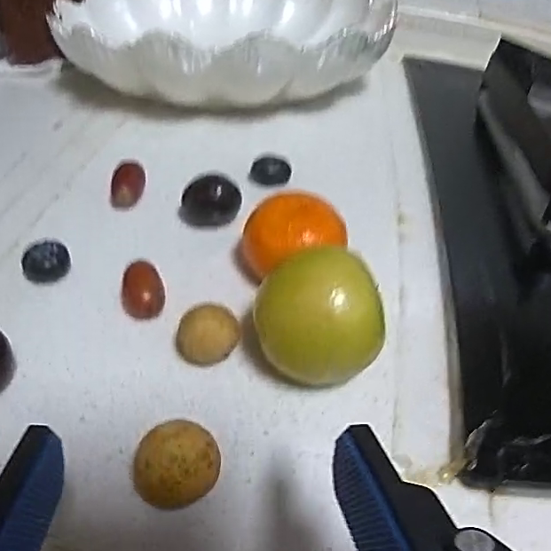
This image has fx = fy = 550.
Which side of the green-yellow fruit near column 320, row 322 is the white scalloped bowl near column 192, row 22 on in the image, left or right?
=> left
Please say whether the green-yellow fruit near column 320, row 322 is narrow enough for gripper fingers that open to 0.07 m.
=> Yes.
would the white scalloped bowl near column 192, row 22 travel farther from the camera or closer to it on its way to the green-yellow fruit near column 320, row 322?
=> closer
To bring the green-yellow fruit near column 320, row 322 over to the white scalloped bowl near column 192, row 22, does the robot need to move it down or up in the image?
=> up
